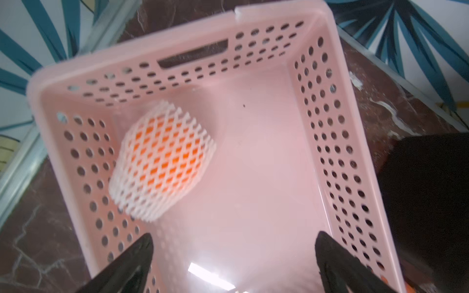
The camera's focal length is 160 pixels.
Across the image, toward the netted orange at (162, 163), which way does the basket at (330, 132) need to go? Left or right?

left

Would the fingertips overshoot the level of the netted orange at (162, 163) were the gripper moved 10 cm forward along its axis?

Yes

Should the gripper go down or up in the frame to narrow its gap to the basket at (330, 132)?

up

